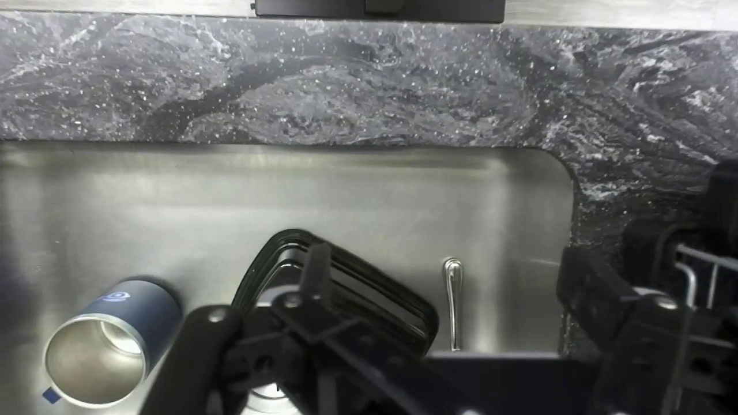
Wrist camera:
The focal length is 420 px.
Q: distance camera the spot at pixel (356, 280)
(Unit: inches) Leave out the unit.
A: 17.9
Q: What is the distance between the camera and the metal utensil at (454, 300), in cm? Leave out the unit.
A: 48.8
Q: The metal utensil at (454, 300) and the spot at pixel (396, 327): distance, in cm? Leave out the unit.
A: 8.1
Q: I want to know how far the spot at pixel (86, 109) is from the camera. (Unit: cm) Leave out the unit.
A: 29.1
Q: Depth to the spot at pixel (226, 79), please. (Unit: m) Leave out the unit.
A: 0.295
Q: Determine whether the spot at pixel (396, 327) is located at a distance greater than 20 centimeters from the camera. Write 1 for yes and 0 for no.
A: 1
